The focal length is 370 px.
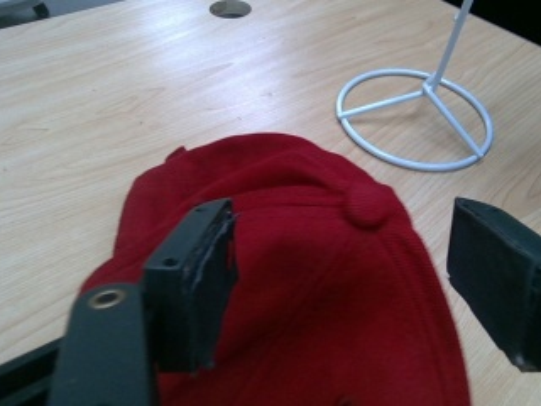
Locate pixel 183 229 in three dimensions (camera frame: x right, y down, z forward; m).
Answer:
(-0.019, 0.006, 0.084)

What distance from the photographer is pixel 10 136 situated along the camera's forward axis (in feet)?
0.984

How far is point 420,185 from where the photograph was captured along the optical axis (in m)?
0.263

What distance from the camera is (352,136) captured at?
290 mm

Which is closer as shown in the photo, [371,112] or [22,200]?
[22,200]

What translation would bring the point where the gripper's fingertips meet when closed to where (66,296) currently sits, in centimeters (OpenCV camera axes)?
(-13.4, 4.5, 10.4)

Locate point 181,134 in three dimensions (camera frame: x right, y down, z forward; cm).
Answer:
(-7.0, -5.4, 30.0)

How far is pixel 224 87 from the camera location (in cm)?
33.9

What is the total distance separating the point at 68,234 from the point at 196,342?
0.666 feet

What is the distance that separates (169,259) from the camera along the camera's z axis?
7.2cm

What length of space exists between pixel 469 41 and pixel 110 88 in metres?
0.379

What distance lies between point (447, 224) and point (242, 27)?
1.003 feet

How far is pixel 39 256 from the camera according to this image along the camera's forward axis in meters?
0.233

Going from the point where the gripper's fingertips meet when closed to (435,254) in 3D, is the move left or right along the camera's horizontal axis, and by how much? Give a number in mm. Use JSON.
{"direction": "right", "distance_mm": 86}

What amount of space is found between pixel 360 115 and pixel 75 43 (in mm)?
296

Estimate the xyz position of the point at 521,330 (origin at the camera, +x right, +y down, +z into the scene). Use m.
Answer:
(0.050, 0.026, 0.068)

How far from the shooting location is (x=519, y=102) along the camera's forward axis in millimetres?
324

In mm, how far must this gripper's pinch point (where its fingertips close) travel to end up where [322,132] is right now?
199

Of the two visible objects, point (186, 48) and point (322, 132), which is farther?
point (186, 48)

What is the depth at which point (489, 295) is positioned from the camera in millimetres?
79

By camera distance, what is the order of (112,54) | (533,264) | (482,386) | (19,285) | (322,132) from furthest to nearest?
(112,54), (322,132), (19,285), (482,386), (533,264)

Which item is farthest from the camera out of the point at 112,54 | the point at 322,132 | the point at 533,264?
the point at 112,54

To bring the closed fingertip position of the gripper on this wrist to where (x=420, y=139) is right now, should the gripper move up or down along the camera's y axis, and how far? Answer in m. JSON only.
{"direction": "up", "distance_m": 0.060}

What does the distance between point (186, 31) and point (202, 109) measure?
0.137 metres

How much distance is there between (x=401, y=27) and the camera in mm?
411

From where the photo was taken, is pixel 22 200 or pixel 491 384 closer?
pixel 491 384

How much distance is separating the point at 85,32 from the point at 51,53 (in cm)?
4.5
